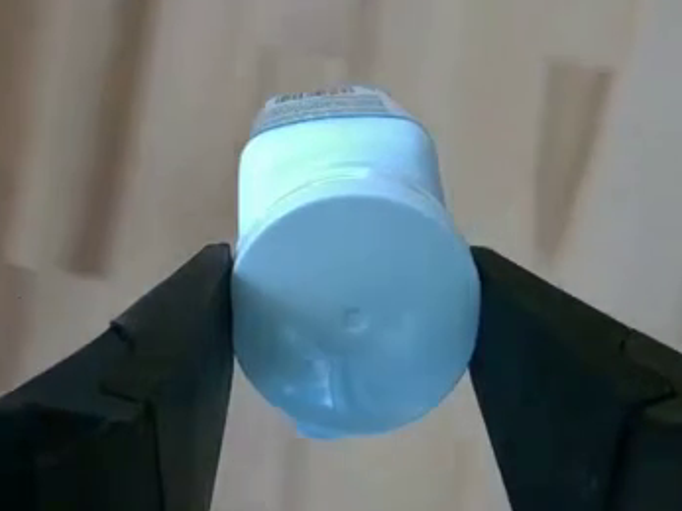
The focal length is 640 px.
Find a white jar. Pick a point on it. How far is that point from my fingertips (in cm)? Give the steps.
Where the fingertips would meet: pixel (360, 280), depth ≈ 11.0 cm
White jar: pixel (356, 282), depth ≈ 9.4 cm
Ahead = object depth − fingertip depth = 9.4 − 11.0 = -1.6 cm
Right of the fingertips ≈ -0.2 cm
Down from the fingertips ≈ -0.2 cm
Distance = √(ahead² + right² + down²) = √((-1.6)² + (-0.2)² + (-0.2)²) = 1.6 cm
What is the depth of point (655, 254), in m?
0.30
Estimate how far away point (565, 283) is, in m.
0.30
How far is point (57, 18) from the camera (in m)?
0.28
